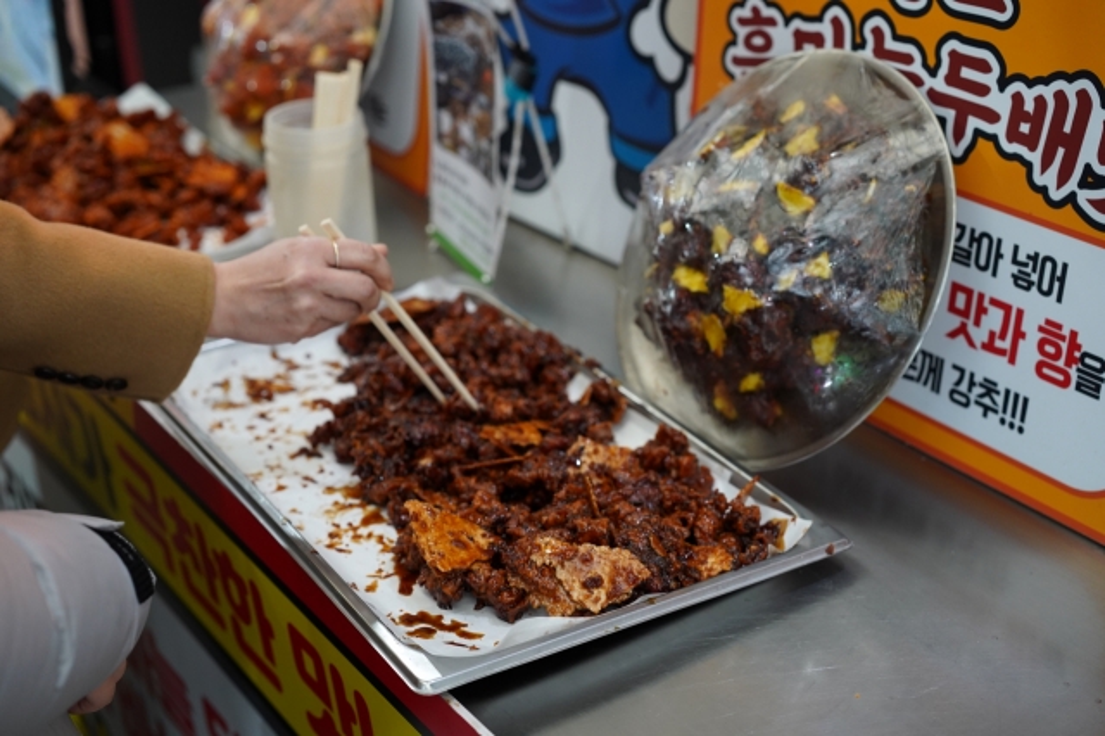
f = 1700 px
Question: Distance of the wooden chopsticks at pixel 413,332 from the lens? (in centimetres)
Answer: 130.0cm

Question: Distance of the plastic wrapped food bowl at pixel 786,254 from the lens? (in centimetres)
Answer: 122.9cm

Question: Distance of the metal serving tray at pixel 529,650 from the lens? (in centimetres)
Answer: 108.8cm

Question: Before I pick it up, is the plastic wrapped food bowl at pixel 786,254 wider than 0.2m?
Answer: yep

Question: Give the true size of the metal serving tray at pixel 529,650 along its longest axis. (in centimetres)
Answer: 48.0cm

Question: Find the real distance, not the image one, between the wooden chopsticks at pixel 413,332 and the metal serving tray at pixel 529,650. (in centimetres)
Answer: 31.1cm

